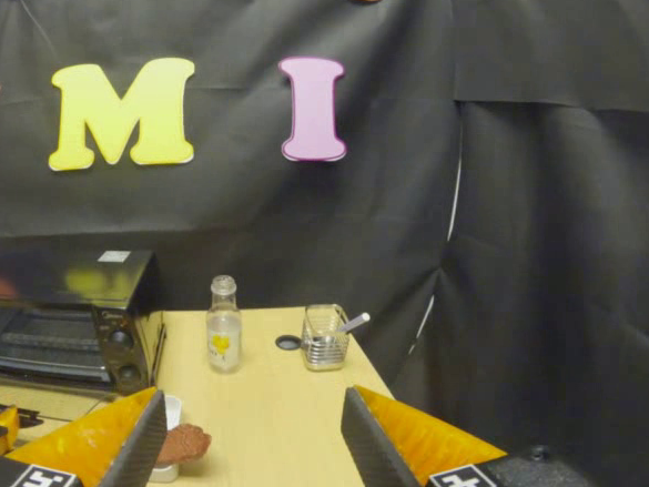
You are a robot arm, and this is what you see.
Along the viewing direction, how far away is the surface at [233, 21] in centimetres? Leave out the unit.

71.4

What is the Euclidean distance between the surface at [256, 188] and the surface at [361, 171] in centimetres? Leave out the unit.

27.8

Could you work out the distance between the surface at [422, 333] and the surface at [472, 406] in centimetres? Leave out the unit.

33.5

Which one is closer to the lens, the surface at [221, 318] or the surface at [472, 406], in this image?

surface at [221, 318]

In three-dimensional space, how far apart are the surface at [17, 476] and the surface at [221, 318] in centimetres? Leave out the unit.

50.9

What depth does the camera see the surface at [17, 476] at in centimetres? Leave out the unit.

4.3

Which has the larger distance to the camera, the surface at [422, 333] or the surface at [361, 171]?

surface at [422, 333]

